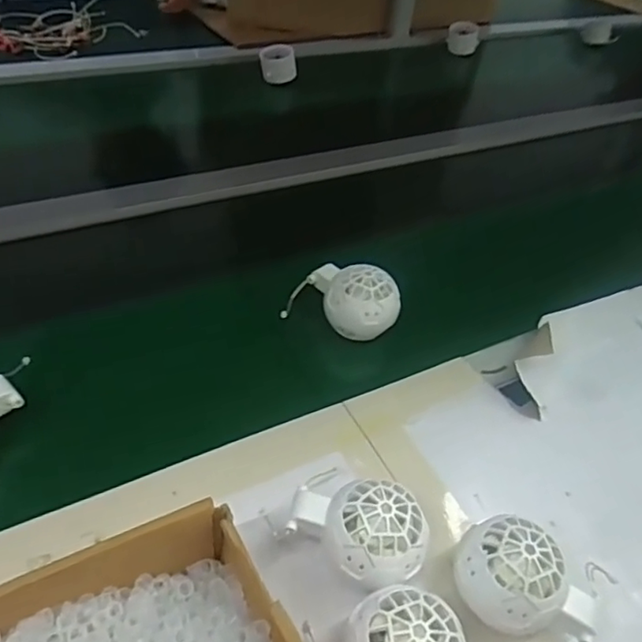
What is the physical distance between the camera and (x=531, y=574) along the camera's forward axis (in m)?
0.326

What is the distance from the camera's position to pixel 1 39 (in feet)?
2.718

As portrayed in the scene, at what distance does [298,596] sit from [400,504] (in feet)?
0.299

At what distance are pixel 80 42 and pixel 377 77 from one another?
484 millimetres

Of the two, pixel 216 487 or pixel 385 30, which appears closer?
pixel 216 487

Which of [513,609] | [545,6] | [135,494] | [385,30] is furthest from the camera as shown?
[545,6]

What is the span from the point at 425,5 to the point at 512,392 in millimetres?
947

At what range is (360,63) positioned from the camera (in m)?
1.035

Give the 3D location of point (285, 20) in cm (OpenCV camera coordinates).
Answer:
(-5.6, -47.8, 94.6)

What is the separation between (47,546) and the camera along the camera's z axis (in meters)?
0.358

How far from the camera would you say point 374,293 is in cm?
48.7

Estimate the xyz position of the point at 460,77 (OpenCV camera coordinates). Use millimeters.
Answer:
(254, -444, 1088)

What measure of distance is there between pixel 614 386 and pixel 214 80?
34.66 inches

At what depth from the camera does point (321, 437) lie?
43.4cm

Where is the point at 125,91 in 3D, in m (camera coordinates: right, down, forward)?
(-0.390, -0.458, 1.187)

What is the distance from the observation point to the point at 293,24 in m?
0.956

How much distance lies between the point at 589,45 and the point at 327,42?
1.821ft

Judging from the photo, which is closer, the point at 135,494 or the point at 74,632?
the point at 74,632

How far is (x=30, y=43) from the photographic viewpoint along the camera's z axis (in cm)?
83.9

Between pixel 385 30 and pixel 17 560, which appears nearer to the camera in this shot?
pixel 17 560

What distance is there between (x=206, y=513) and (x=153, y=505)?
0.084m

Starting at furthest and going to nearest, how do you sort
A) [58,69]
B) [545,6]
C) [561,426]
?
[545,6]
[58,69]
[561,426]

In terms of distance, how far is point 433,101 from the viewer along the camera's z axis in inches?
43.42
